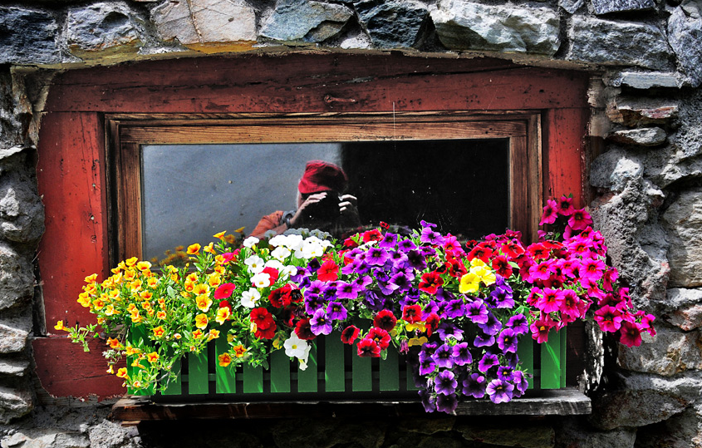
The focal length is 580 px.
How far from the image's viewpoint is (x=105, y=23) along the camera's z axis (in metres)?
1.77

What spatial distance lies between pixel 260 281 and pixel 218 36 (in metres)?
0.77

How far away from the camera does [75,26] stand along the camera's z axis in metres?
1.77

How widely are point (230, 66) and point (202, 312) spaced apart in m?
0.83

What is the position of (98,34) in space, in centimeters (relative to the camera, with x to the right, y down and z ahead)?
(-76, -57, 176)

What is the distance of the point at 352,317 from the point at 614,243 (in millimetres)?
868

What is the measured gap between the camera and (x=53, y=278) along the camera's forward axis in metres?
1.93

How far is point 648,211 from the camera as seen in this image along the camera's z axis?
1783 mm

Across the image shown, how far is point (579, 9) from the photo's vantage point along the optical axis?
1.79m

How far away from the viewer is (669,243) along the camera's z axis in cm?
179

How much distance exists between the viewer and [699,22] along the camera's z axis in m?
1.75

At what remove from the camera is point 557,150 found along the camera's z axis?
194 cm

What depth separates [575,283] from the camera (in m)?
1.63

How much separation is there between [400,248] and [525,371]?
51cm

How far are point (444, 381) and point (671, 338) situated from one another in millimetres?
773

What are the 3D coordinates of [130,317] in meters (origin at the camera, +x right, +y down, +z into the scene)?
(-0.63, 0.27, 1.66)

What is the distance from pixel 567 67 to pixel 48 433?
2044 mm

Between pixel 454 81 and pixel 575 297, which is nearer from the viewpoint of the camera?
pixel 575 297

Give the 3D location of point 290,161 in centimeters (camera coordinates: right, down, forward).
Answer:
(-21, -22, 202)
